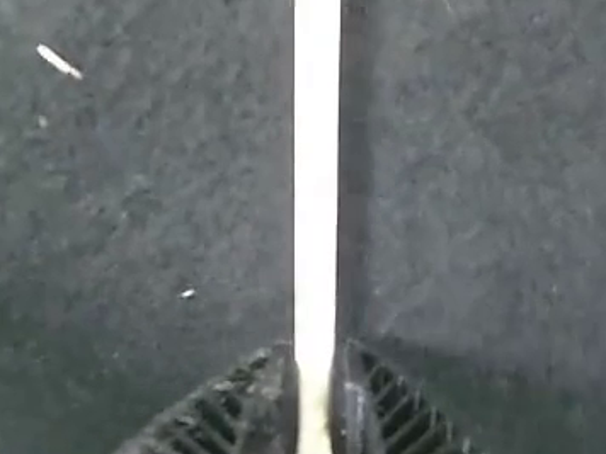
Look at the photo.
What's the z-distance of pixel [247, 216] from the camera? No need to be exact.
around 0.13 m
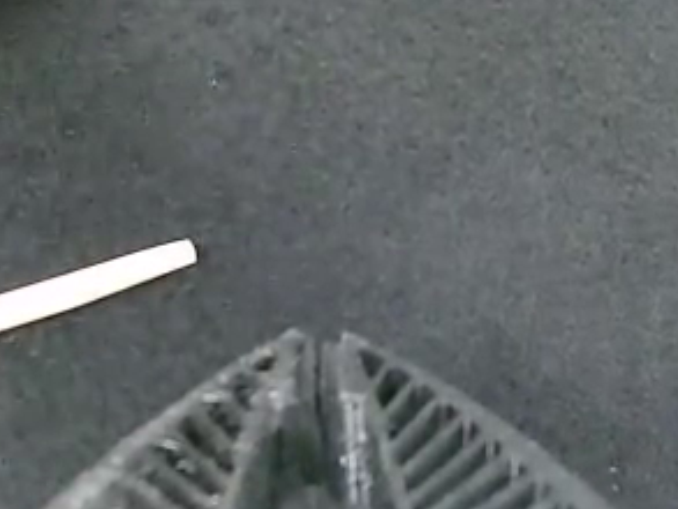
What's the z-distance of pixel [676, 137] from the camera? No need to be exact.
around 0.21 m
